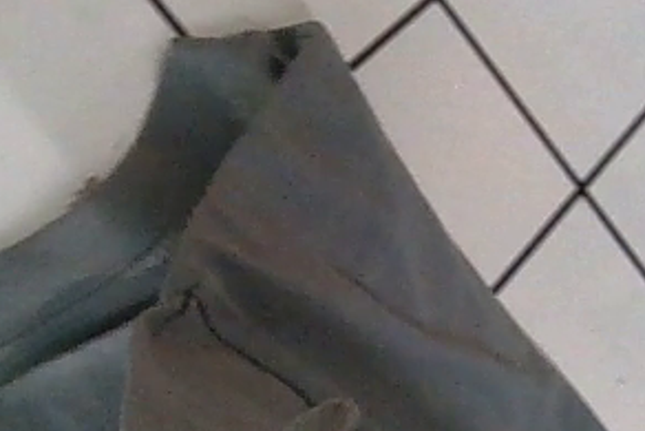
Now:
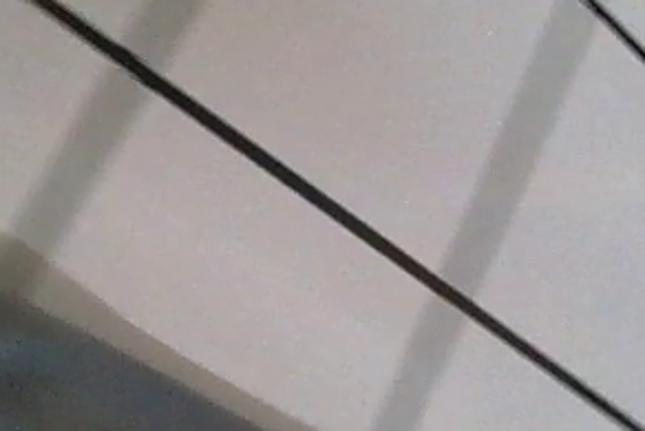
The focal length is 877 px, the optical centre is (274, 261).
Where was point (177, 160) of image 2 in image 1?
out of view
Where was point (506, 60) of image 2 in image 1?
out of view
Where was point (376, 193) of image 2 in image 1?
out of view
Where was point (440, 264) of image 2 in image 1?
out of view
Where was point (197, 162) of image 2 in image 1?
out of view
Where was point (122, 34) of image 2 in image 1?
out of view
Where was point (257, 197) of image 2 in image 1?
out of view
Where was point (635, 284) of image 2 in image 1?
out of view
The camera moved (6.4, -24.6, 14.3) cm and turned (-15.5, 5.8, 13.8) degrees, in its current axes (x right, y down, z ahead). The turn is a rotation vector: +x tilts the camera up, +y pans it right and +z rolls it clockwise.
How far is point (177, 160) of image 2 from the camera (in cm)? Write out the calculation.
Same point in image 1: out of view, so can't triangulate
Estimated depth ~ 19.0 cm
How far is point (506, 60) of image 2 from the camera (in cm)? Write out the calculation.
Same point in image 1: out of view, so can't triangulate
Estimated depth ~ 23.6 cm
